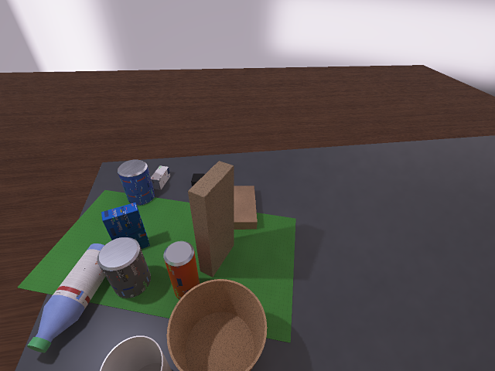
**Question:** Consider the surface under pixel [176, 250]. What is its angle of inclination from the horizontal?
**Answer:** 0 deg

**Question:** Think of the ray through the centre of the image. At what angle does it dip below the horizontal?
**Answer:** 41 deg

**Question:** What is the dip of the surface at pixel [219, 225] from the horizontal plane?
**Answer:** 90 deg

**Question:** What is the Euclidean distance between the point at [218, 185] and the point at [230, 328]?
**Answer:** 27.3 cm

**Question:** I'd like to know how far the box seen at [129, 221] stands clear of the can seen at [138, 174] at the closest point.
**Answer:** 11.9 cm

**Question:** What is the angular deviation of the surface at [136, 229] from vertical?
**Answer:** 0 deg

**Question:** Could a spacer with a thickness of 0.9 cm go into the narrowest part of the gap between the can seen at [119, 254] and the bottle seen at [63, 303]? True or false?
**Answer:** true

